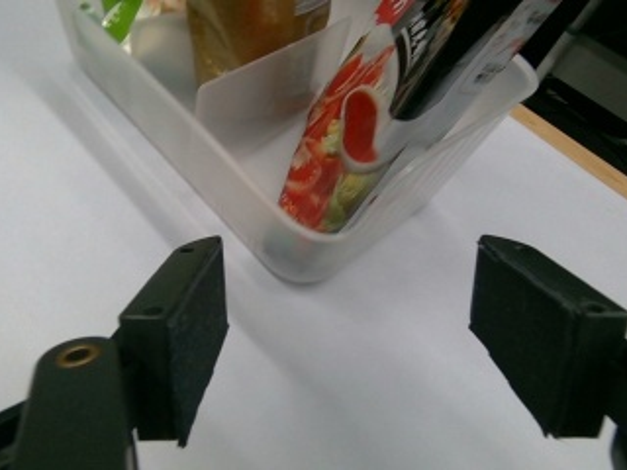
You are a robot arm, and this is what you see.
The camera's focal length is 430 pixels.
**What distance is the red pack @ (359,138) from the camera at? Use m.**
0.149 meters

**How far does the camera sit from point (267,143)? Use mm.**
256 millimeters

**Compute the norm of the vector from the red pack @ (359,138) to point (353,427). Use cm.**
11.6 centimeters

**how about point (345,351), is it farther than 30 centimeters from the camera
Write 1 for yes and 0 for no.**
0

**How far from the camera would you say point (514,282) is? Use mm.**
85 millimeters

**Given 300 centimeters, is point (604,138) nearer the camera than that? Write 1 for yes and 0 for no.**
1

